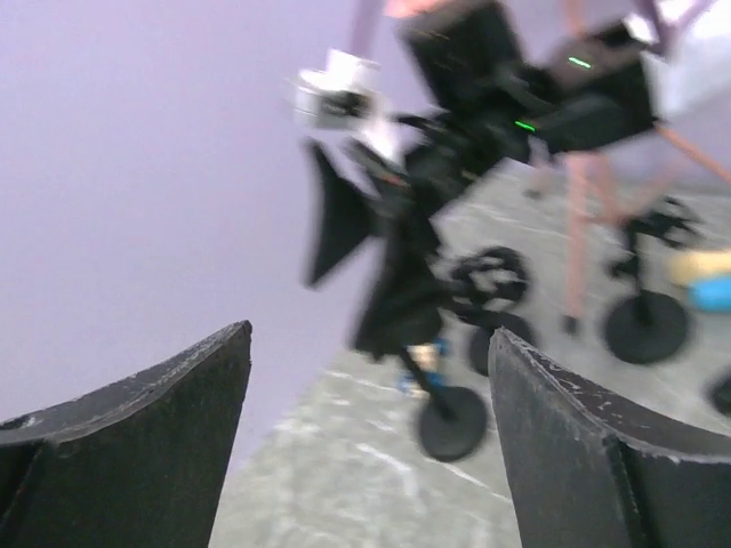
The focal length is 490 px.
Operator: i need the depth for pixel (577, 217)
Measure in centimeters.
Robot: 83.9 cm.
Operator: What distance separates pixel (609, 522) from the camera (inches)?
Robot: 2.6 in.
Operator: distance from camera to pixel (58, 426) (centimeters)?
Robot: 7.4 cm.
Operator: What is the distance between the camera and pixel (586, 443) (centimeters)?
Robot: 7.2 cm.
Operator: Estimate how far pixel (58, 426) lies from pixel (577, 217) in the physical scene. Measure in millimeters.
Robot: 879 mm.
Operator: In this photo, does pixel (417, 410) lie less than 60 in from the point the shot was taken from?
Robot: Yes.
